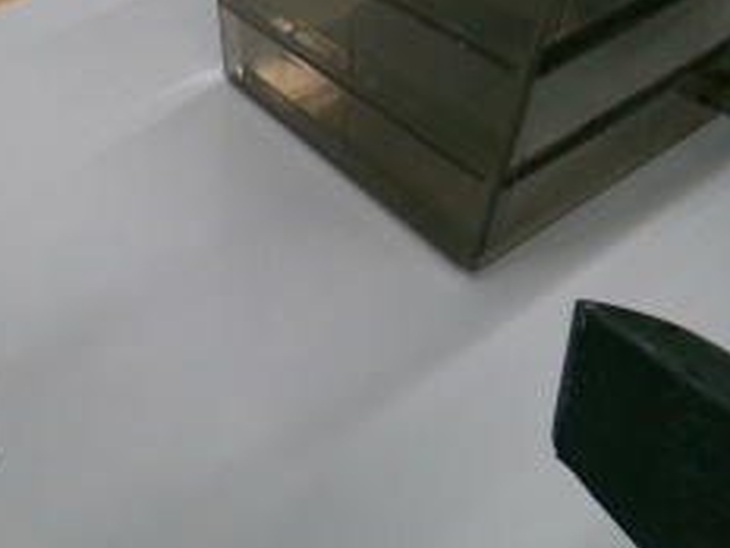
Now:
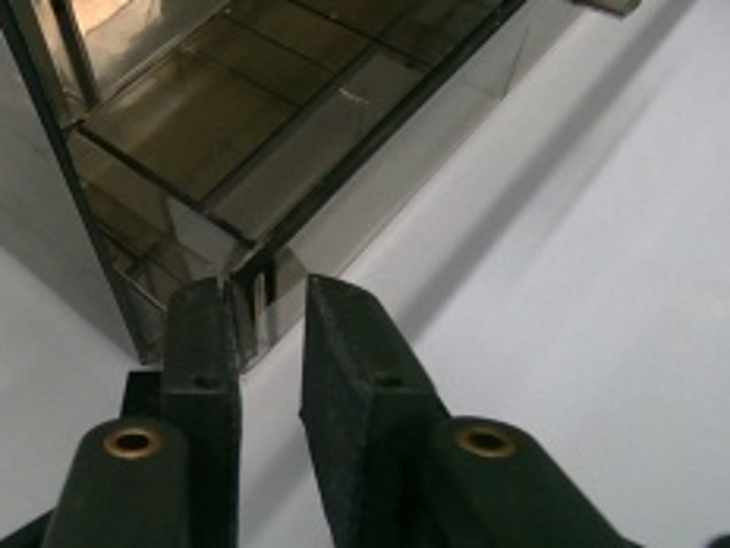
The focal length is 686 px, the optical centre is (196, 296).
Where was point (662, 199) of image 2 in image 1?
out of view
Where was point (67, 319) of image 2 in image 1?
[398, 236]
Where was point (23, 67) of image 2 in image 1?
[542, 0]
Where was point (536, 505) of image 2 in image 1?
on the gripper
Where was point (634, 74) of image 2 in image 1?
out of view
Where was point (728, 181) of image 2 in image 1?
out of view
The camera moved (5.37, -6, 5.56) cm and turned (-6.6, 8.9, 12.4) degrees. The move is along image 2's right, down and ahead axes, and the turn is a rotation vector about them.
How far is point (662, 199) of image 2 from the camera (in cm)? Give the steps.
Match in image 1: out of view, so can't triangulate
Depth ~ 16.7 cm
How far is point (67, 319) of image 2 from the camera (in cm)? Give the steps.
Match in image 1: (398, 236)
Lens distortion: small
With the camera's turn undone = (398, 236) rotated by (6.6, -8.9, -12.4) degrees = (264, 128)
Disparity in x = 264 - 67 = 197 px
Pixels from centre = 264 - 196 = 68 px
Depth = (focal length * move right - pixels from centre * move ahead) / disparity = (686 * 5.37 - 68 * 5.56) / 197 = (3683.82 - 378.08) / 197 = 3305.74 / 197 = 16.8 cm
